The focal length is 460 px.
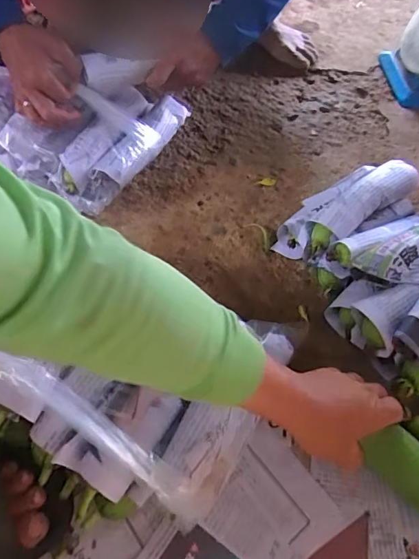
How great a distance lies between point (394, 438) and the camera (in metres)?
0.47

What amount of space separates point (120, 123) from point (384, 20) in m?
0.79

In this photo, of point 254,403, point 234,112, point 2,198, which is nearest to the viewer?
point 2,198

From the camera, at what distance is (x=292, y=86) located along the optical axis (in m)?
0.91

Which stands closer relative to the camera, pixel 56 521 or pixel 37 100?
pixel 56 521

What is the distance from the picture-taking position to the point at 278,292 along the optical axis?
2.134 ft

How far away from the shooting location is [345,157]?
0.79 metres

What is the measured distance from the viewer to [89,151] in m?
0.69

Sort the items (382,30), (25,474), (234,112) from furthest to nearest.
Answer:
(382,30) → (234,112) → (25,474)

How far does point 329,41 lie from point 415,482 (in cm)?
93.8

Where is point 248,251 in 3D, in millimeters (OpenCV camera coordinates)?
(59, -43, 689)

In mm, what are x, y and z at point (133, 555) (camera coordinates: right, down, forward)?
(-74, 276, 485)

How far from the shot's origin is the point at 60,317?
29.1 centimetres

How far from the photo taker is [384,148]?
804mm

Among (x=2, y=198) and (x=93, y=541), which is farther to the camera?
(x=93, y=541)

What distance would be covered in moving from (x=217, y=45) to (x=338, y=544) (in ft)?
2.41

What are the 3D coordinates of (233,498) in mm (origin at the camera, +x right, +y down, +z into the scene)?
(27, 233, 505)

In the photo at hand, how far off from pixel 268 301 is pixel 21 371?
325 mm

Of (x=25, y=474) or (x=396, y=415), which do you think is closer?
(x=396, y=415)

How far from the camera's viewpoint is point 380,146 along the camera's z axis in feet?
2.66

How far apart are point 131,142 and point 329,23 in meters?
0.69

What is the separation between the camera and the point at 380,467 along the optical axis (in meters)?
0.48

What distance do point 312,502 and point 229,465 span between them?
10.3 centimetres
